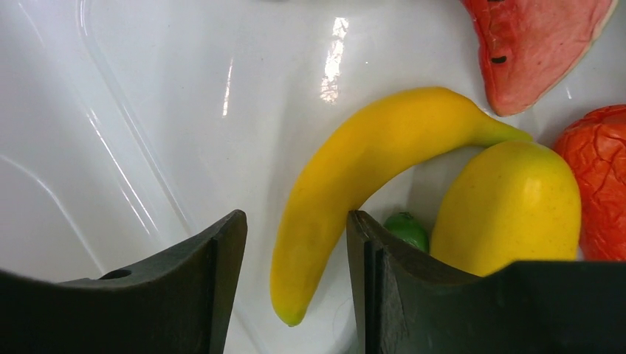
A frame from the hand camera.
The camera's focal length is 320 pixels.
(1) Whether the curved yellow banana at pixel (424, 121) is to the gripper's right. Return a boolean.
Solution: True
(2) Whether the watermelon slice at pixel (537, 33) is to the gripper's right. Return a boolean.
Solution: True
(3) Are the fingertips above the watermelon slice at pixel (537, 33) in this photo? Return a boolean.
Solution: False.
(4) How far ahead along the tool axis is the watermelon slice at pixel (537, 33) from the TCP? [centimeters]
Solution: ~3.5 centimeters.
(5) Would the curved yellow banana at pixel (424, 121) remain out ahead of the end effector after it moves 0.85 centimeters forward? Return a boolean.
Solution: True
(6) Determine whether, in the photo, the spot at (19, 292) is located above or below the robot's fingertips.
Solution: Below.
